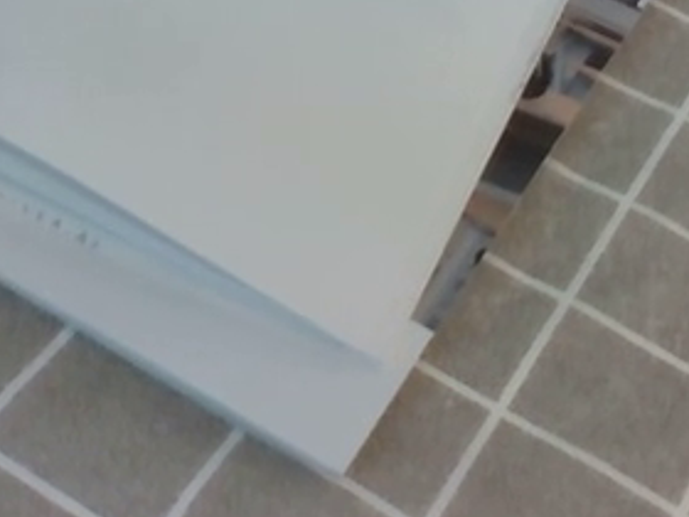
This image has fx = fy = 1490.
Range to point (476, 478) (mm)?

351mm.

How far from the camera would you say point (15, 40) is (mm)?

380mm.

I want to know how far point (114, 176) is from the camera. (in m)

0.361m.

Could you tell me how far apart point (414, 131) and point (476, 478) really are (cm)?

9.2cm.

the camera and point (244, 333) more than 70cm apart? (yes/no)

No.

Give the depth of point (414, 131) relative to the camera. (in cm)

38.7cm.

